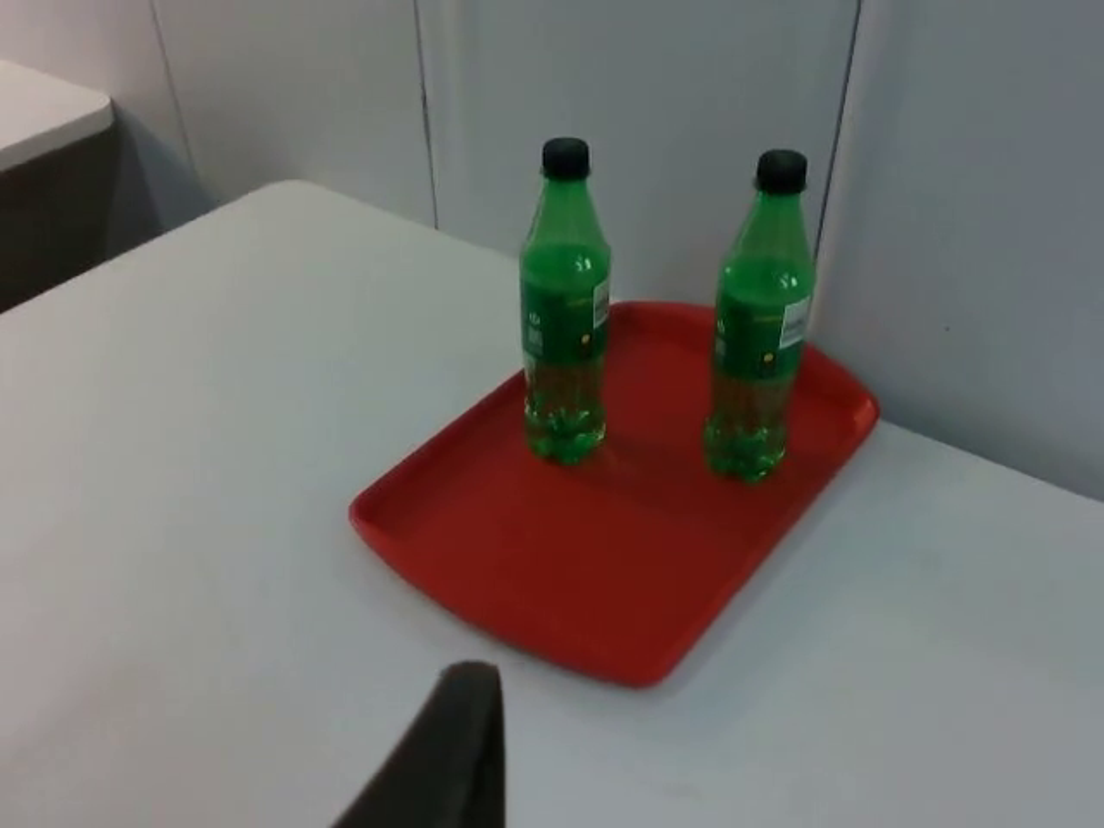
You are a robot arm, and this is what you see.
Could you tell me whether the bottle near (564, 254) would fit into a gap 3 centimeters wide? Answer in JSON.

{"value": false}

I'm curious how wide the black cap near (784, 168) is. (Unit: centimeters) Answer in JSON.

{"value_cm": 2.9}

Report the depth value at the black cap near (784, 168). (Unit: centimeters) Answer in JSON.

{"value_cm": 64.1}

